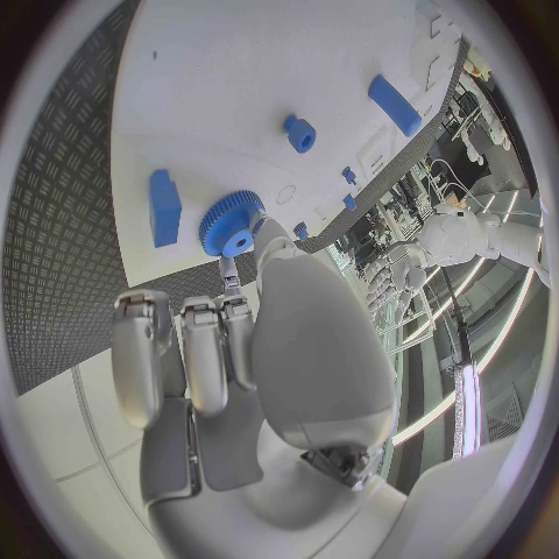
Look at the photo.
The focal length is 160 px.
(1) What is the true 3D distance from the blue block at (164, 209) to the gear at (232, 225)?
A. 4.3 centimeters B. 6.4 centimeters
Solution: B
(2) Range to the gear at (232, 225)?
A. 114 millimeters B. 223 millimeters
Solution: A
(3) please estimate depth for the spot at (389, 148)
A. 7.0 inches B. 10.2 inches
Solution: A
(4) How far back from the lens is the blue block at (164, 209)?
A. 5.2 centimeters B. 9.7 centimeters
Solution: A
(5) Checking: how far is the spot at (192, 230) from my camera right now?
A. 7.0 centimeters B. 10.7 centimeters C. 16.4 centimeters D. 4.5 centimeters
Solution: B
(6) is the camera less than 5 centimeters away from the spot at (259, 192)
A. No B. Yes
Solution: A
